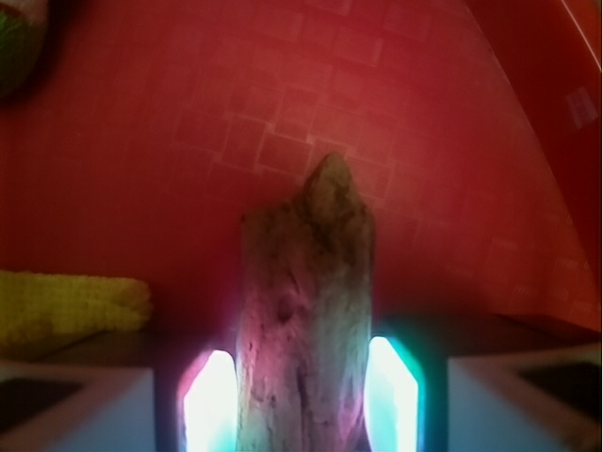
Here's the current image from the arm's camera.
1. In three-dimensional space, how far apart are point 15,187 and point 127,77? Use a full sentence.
Going straight from point 15,187 to point 127,77 covers 0.036 m.
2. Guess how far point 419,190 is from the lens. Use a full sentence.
From where the picture was taken, point 419,190 is about 0.071 m away.
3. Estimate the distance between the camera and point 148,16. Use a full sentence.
The distance from the camera to point 148,16 is 0.065 m.
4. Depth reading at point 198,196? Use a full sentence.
The camera is separated from point 198,196 by 0.068 m.
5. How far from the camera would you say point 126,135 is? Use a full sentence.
The scene depth at point 126,135 is 0.066 m.
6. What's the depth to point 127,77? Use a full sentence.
The distance from the camera to point 127,77 comes out to 0.066 m.
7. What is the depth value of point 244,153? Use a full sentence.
The distance from the camera to point 244,153 is 0.068 m.
